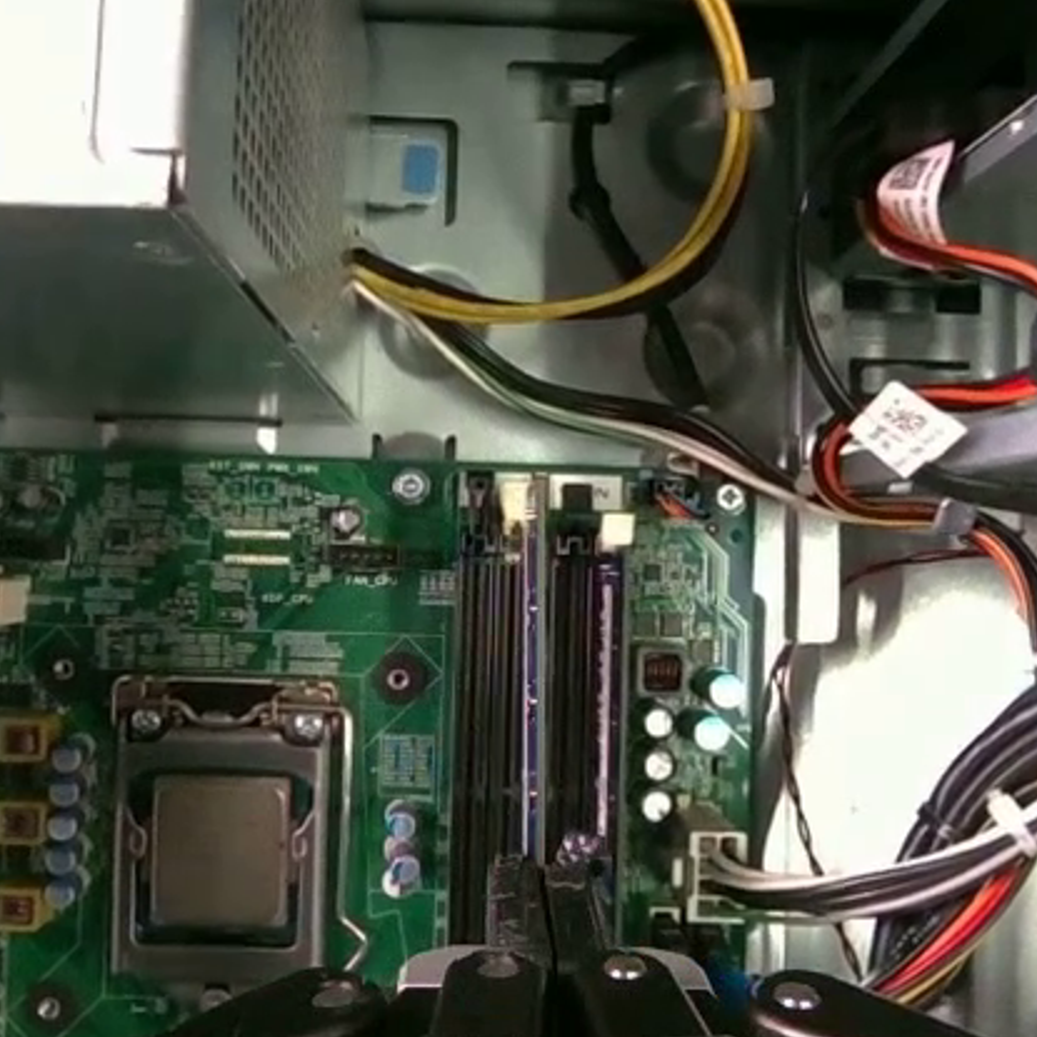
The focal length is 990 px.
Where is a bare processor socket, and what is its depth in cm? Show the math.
Position in the image: (223, 860)
Opposite edges: (218, 936), (222, 774)
Size in the image = sqrt((222 - 218)^2 + (936 - 774)^2) = 162 px
True size: about 3.5 cm
Distance from the camera = focal length * true size / size in the image = 990 * 3.5 / 162 = 21.4 cm
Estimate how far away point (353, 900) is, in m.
0.220
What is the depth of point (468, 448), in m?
0.235
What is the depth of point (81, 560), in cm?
22.2
